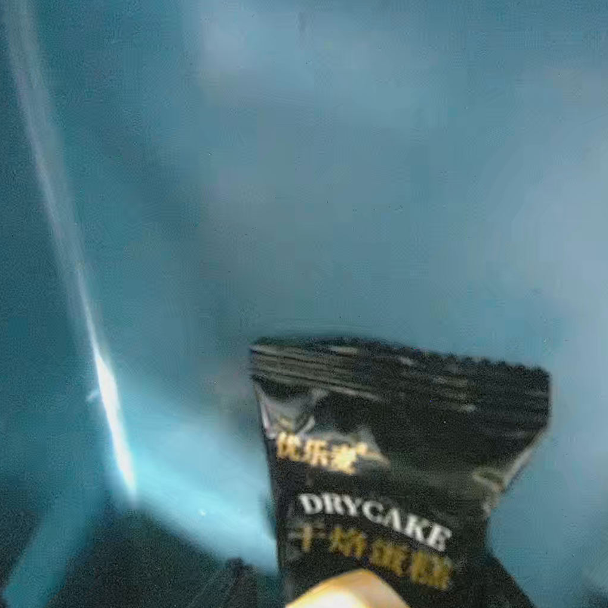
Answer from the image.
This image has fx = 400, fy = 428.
tip-to-black foil cookie packet near (401, 433) offset = 0.2 centimetres to the right, 3.7 centimetres up and 0.2 centimetres back.
